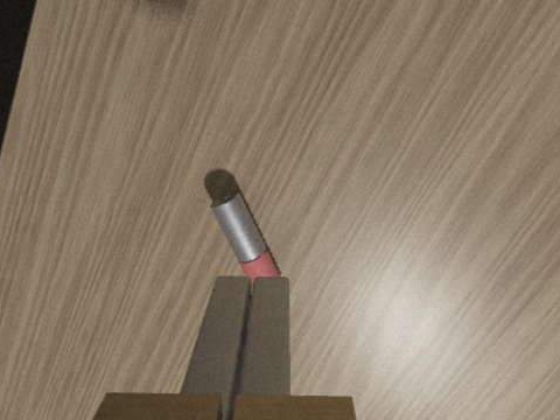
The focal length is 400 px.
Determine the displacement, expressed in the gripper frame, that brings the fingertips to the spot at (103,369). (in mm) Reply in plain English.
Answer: Using the gripper's own axes, the move from the fingertips to the spot at (103,369) is 116 millimeters left, 137 millimeters down and 109 millimeters forward.
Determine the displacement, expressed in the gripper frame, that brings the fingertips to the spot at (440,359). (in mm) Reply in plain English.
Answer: Using the gripper's own axes, the move from the fingertips to the spot at (440,359) is 114 millimeters right, 125 millimeters down and 108 millimeters forward.
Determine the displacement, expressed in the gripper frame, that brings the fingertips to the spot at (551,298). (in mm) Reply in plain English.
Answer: Using the gripper's own axes, the move from the fingertips to the spot at (551,298) is 176 millimeters right, 76 millimeters down and 110 millimeters forward.
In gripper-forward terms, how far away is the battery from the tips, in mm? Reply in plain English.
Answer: Only counting the approach direction, the battery is forward of the fingertip plane by 94 millimeters.
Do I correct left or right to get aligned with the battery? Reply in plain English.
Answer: To reach the battery, the hand has to go left.
